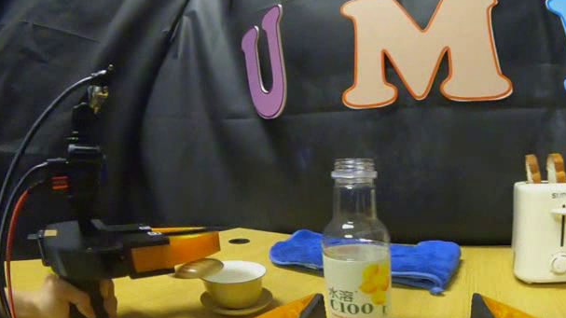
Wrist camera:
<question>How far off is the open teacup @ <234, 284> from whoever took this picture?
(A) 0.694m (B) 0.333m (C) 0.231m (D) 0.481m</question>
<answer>(B) 0.333m</answer>
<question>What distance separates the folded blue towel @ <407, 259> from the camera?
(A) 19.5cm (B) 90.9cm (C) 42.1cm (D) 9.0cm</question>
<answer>(C) 42.1cm</answer>
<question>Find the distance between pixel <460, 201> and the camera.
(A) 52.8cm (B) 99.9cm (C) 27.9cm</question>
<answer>(A) 52.8cm</answer>
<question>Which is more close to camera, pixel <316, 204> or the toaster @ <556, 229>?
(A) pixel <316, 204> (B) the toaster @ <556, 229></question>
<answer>(B) the toaster @ <556, 229></answer>
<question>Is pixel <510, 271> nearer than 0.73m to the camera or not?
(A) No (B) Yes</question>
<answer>(B) Yes</answer>
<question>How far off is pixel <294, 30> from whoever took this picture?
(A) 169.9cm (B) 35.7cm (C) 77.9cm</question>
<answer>(C) 77.9cm</answer>
